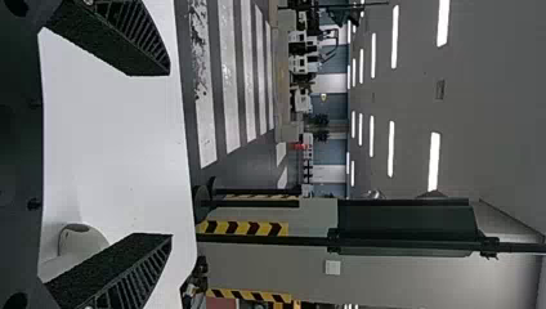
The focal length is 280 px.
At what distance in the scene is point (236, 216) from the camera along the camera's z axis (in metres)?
2.538

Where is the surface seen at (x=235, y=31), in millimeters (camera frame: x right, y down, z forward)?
(-539, -1551, 3547)

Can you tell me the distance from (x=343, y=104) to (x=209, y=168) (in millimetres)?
11222

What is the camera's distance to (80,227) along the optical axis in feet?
1.097

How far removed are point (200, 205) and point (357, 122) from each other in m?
9.726

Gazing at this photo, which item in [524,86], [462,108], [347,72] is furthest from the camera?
[347,72]

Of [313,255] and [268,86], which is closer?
[313,255]

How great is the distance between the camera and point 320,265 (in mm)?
2352

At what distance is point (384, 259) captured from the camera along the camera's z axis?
2266mm

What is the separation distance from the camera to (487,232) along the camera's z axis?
212.3cm

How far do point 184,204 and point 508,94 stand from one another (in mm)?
2913

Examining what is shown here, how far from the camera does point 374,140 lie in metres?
8.110

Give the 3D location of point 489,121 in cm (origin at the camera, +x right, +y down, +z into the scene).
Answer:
(205.5, -30.6, 268.0)

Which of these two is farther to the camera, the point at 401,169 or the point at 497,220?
the point at 401,169

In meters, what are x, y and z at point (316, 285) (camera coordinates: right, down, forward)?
(0.329, 1.123, 2.368)

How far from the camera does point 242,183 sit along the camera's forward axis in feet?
12.858

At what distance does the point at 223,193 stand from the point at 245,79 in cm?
190.3

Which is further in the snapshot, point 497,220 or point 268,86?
point 268,86

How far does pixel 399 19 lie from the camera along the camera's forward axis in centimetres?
558.1

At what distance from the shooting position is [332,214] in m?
2.605

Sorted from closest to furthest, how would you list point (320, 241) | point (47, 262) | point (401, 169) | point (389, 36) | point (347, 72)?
point (47, 262) < point (320, 241) < point (401, 169) < point (389, 36) < point (347, 72)

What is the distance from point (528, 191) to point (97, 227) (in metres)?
2.878

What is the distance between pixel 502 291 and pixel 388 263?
874 millimetres
